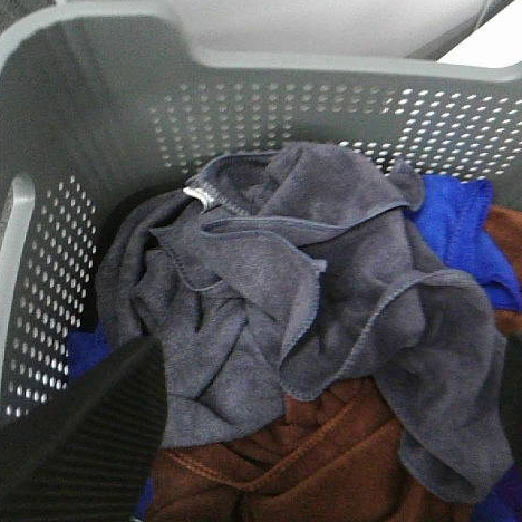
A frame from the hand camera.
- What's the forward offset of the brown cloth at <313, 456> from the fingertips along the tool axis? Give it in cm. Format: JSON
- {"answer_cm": 13.6}
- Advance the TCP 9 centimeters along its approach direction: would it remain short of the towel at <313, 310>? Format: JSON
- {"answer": true}
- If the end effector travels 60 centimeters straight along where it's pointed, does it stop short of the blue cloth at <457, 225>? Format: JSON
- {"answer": false}
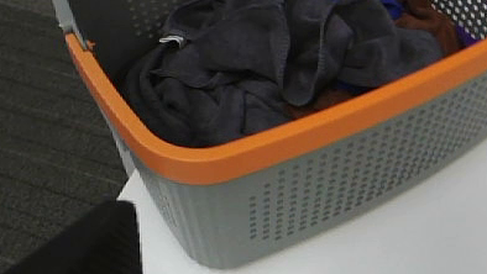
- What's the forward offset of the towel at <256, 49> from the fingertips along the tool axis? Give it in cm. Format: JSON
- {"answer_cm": 39.5}
